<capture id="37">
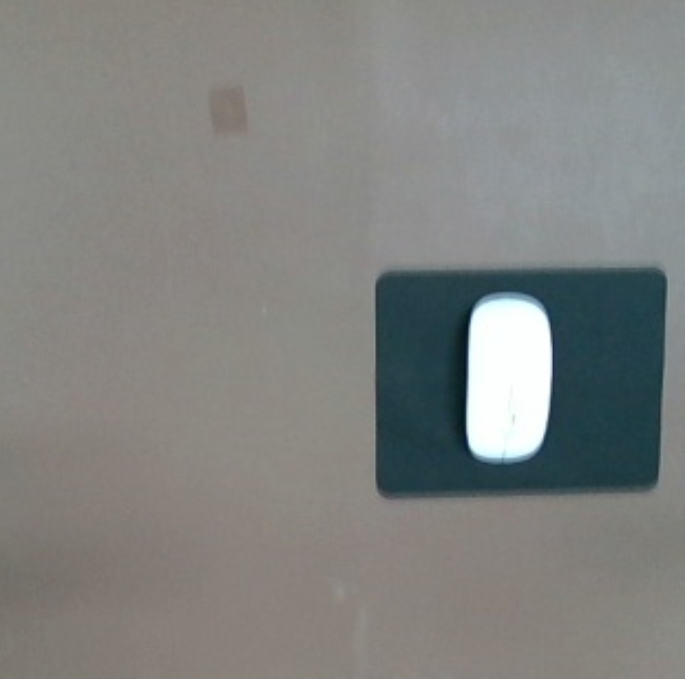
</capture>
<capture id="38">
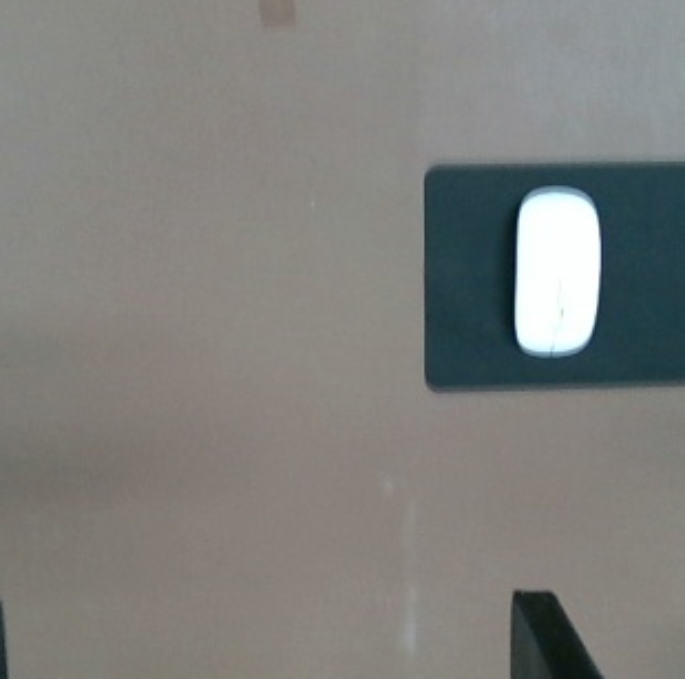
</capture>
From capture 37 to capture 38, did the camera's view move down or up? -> down
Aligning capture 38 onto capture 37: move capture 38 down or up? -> down
